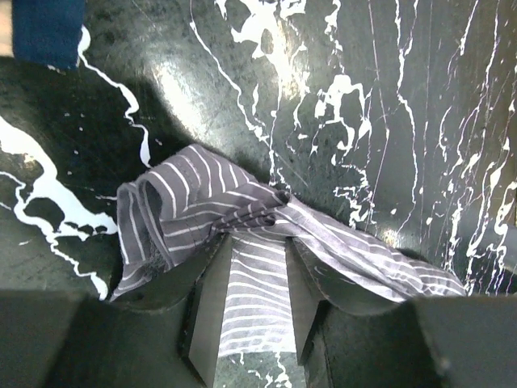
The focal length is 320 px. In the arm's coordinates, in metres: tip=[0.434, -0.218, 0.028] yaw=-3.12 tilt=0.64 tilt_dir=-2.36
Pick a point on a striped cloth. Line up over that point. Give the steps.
Striped cloth: at (195, 197)
Spot straight below the gripper: (255, 237)
Offset right in the picture ≈ -0.027 m
Offset up in the picture ≈ 0.027 m
Picture right, in the arm's axes = (cos(yaw), sin(yaw)) = (cos(-3.12), sin(-3.12)) = (-1.000, -0.022)
Picture up, in the arm's axes = (-sin(yaw), cos(yaw)) = (0.022, -1.000)
Move = offset right * picture right + offset up * picture up = -0.027 * (-1.000, -0.022) + 0.027 * (0.022, -1.000) = (0.028, -0.026) m
Target = tip + move = (0.434, -0.218) + (0.028, -0.026) = (0.462, -0.244) m
Distance to move = sqrt(0.028^2 + (-0.026)^2) = 0.038 m
Lined up before moving (within 0.02 m)? 0.038 >= 0.02, so no
